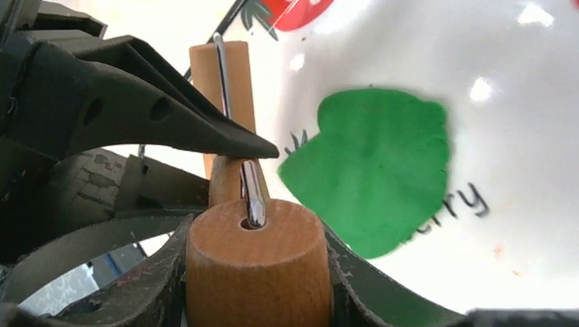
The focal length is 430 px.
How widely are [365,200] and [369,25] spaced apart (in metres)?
0.096

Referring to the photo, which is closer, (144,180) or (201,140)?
(201,140)

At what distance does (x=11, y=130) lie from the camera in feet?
0.285

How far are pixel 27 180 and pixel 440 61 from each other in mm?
177

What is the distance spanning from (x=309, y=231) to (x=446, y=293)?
0.165 metres

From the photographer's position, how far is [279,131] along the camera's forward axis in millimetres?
274

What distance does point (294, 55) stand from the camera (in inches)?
9.97

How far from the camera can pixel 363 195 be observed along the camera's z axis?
0.247m

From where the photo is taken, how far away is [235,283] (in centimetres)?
8.3

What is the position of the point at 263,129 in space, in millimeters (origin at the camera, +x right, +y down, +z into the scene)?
(-17, -22, 282)

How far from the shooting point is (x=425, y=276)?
0.775 feet

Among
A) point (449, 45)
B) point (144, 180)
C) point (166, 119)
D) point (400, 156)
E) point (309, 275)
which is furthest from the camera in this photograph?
point (400, 156)

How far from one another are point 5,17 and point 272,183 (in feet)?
0.699

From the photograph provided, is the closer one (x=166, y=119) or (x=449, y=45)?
(x=166, y=119)

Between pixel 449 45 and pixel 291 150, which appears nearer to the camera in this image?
pixel 449 45

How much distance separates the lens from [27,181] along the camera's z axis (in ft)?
0.394

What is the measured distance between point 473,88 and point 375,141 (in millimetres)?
57

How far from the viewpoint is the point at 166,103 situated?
12.7 centimetres

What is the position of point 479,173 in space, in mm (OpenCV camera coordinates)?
(90, 5, 205)

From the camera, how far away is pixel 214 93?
18.9 centimetres

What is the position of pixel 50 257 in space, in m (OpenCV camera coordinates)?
(-0.068, 0.027, 0.119)

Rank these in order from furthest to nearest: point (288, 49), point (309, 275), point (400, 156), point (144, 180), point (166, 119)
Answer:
point (288, 49) > point (400, 156) > point (144, 180) > point (166, 119) > point (309, 275)
